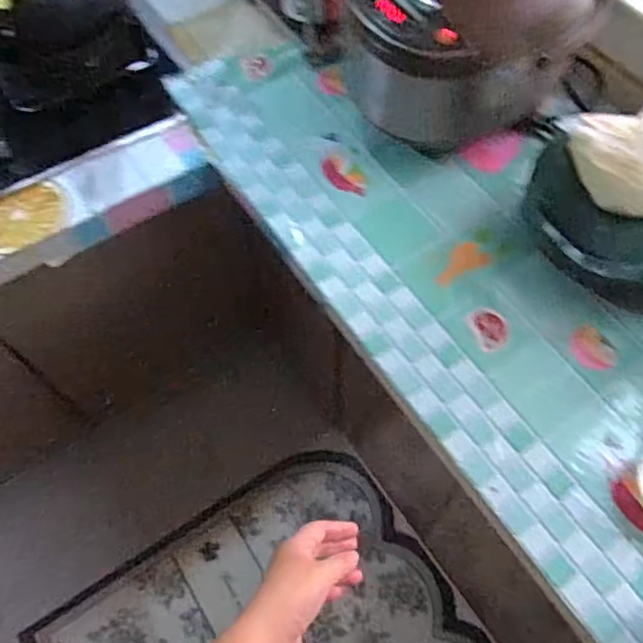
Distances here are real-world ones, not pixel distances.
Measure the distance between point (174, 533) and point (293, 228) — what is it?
3.009 feet

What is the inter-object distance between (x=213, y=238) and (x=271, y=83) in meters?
0.493

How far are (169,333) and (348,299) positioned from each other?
0.772 meters

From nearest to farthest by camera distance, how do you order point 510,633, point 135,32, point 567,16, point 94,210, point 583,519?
1. point 583,519
2. point 567,16
3. point 94,210
4. point 135,32
5. point 510,633

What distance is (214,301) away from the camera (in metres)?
1.472

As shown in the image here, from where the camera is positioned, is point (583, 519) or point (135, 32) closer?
point (583, 519)

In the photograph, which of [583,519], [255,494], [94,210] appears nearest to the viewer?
[583,519]

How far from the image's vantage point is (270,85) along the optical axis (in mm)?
1017

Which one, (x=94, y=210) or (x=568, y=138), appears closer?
(x=568, y=138)

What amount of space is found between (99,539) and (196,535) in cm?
22.4

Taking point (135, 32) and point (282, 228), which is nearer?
point (282, 228)

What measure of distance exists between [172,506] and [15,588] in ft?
1.241

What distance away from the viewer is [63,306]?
4.710ft

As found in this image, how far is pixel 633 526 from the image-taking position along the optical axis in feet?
2.214

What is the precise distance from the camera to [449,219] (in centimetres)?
88.2

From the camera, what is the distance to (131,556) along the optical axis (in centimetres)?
146.8

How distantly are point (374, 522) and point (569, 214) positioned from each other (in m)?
0.929

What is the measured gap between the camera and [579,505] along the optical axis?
2.262ft

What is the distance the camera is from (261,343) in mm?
1498

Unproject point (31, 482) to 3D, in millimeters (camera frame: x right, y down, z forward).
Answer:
(-665, 371, 1458)

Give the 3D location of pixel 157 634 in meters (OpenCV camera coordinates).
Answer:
(-0.359, 0.691, 1.380)

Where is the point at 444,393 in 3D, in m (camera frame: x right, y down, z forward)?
(0.155, 0.090, 0.755)

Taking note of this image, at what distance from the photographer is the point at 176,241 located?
1.437m
